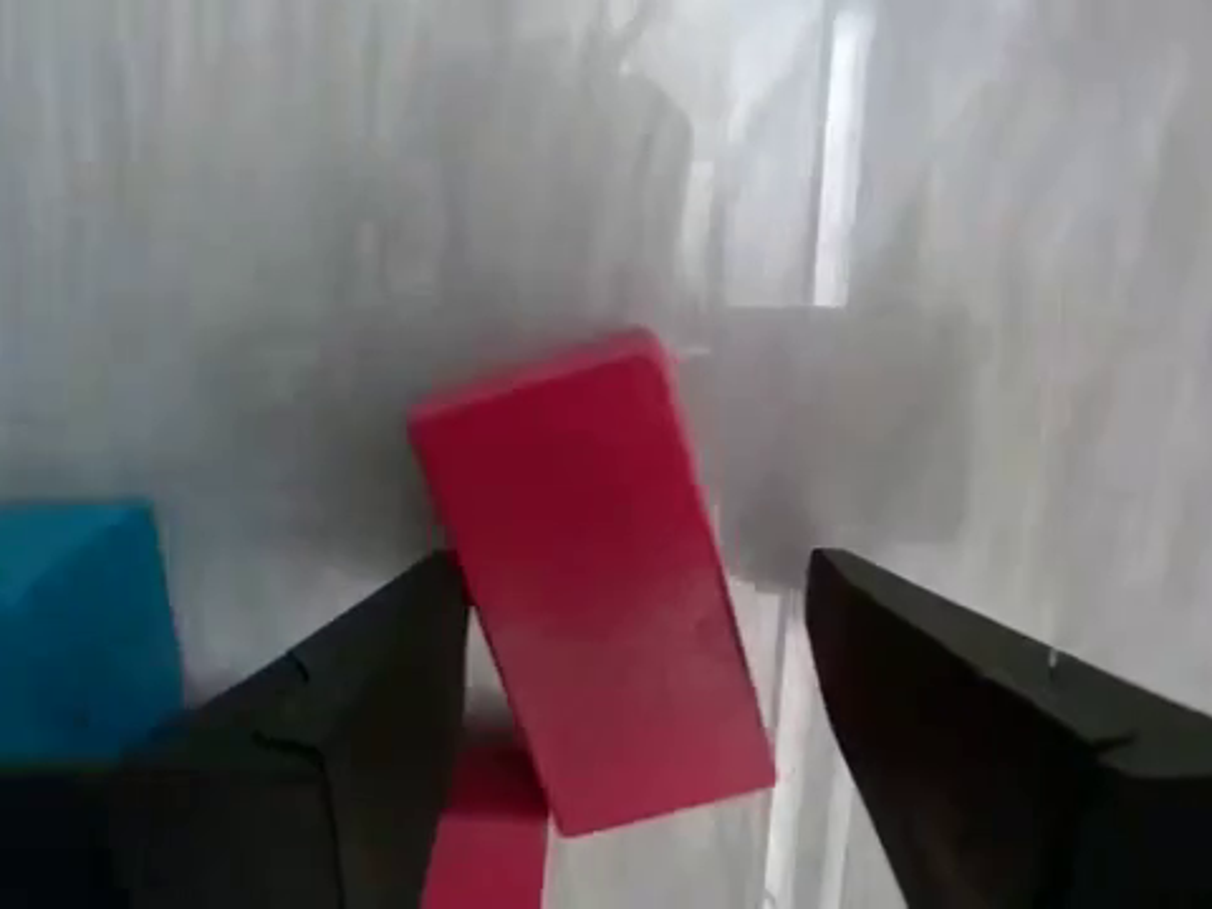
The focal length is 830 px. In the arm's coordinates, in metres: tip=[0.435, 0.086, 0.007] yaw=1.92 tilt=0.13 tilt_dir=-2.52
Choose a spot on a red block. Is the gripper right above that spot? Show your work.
Red block: pixel (592, 582)
Where the gripper would land: (635, 595)
Gap right in the picture: about -0.005 m
Gap up in the picture: about 0.006 m
Picture right, in the arm's axes = (cos(yaw), sin(yaw)) = (cos(1.92), sin(1.92)) = (-0.342, 0.940)
Picture up, in the arm's axes = (-sin(yaw), cos(yaw)) = (-0.940, -0.342)
Move = gap right * picture right + gap up * picture up = -0.005 * (-0.342, 0.940) + 0.006 * (-0.940, -0.342) = (-0.004, -0.007) m
Goal = tip + move = (0.435, 0.086) + (-0.004, -0.007) = (0.431, 0.079) m
Length of the move = sqrt((-0.004)^2 + (-0.007)^2) = 0.008 m
Lined up (within 0.02 m)? 0.008 < 0.02, so yes
